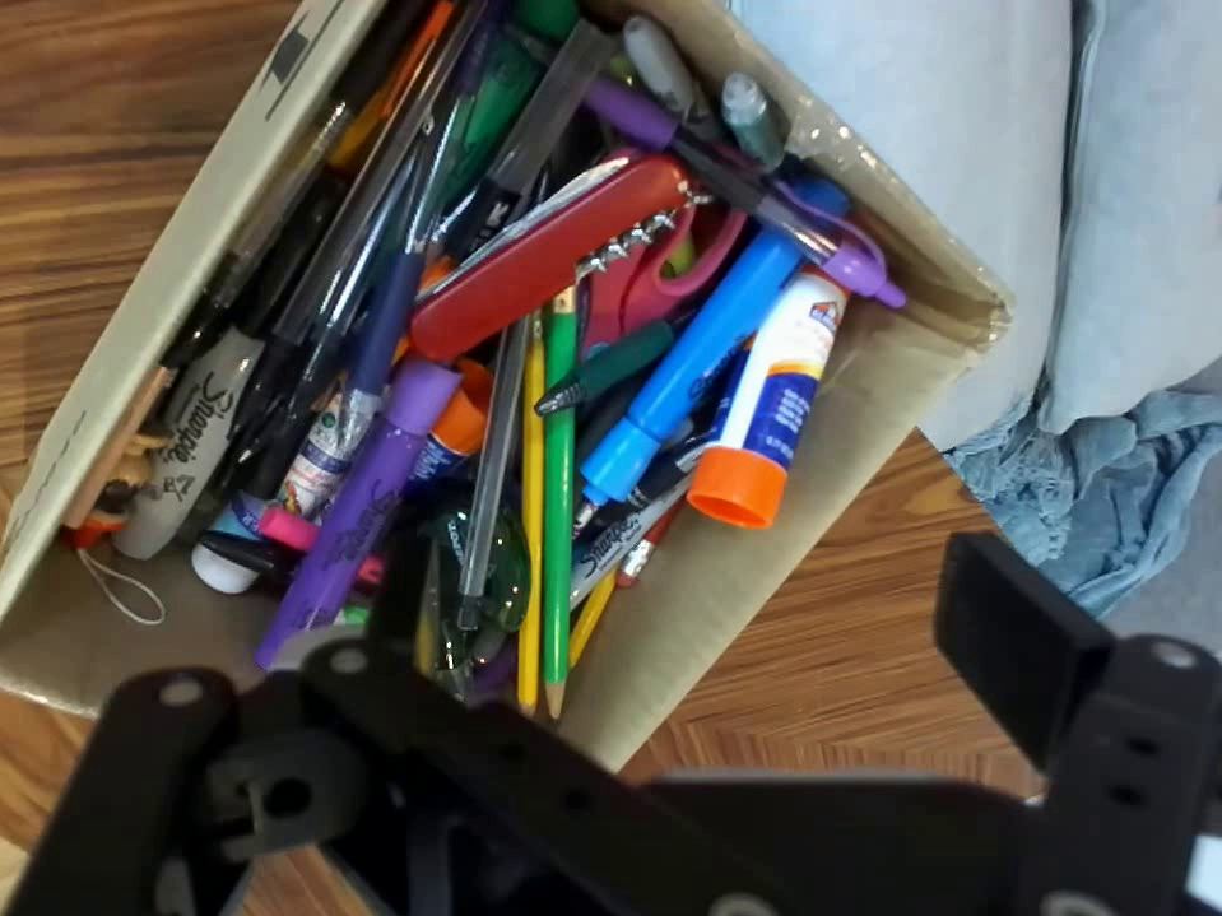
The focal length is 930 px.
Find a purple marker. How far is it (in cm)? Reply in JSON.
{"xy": [358, 516], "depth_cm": 27.8}
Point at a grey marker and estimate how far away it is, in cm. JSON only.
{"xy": [186, 445], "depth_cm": 26.8}
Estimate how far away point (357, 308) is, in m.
0.250
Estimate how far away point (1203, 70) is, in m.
0.726
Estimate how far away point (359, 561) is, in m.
0.285
